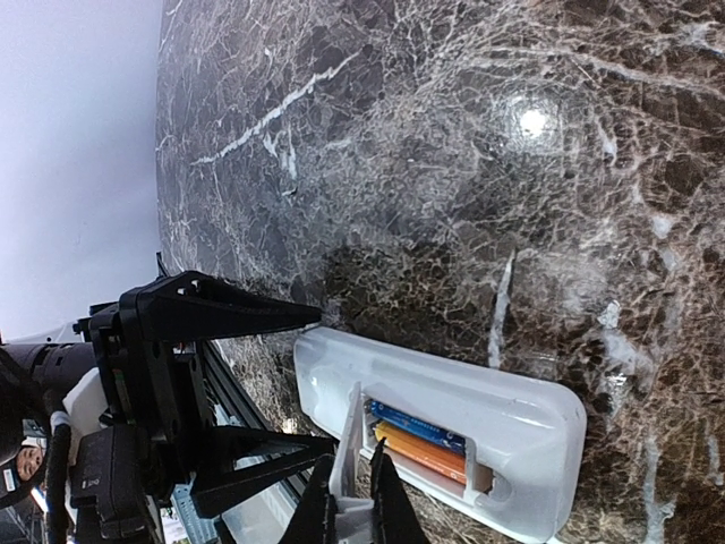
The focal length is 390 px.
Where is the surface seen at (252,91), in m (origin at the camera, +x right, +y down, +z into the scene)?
(-0.062, -0.112, 0.216)

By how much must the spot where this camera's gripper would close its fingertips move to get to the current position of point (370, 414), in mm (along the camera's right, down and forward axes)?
(6, -2, 38)

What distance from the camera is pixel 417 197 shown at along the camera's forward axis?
0.403 feet

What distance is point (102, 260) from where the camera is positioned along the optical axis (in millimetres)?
581

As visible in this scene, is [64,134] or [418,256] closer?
[418,256]

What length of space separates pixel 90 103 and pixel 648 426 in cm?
72.5

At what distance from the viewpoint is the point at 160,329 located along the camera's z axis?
142mm

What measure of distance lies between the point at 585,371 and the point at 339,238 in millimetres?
109

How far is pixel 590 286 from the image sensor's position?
0.080 metres

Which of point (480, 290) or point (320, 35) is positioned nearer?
point (480, 290)

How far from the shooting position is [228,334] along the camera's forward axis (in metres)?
0.156

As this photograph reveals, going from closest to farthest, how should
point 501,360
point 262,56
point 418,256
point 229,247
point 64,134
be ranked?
1. point 501,360
2. point 418,256
3. point 262,56
4. point 229,247
5. point 64,134

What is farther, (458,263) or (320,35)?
(320,35)

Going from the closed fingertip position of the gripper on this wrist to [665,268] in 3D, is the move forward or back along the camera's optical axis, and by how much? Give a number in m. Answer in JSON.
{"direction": "back", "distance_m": 0.029}

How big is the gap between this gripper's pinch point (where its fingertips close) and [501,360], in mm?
52

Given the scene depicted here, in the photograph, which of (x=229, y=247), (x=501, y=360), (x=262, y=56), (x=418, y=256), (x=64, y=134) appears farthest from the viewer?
(x=64, y=134)

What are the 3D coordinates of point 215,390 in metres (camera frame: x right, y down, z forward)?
(-0.155, 0.133, 0.410)

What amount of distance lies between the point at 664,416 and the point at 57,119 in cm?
73.8

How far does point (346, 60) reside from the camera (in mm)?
140

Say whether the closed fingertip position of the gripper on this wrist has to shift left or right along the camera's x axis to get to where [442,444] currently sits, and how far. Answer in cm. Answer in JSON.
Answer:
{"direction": "right", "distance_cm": 2.6}

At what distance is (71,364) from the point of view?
0.154m

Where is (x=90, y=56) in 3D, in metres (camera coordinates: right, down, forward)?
(-0.429, -0.354, 0.466)

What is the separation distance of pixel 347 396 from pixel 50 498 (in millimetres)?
107

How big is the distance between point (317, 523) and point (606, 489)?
0.077 metres

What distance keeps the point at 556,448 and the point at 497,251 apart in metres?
0.054

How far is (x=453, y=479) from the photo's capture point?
0.103m

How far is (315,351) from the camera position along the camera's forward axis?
16.1cm
